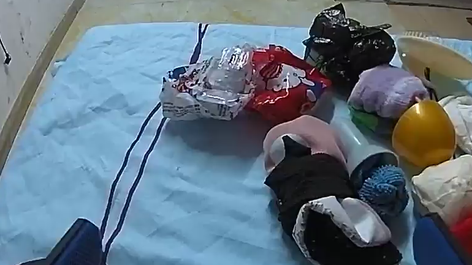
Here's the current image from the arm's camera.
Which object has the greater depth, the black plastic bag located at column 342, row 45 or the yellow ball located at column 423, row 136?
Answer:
black plastic bag
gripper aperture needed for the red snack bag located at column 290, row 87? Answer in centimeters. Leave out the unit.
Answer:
4.8
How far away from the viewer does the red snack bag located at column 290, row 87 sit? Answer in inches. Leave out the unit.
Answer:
9.5
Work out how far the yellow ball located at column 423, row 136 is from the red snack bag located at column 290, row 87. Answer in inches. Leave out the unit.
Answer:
3.5
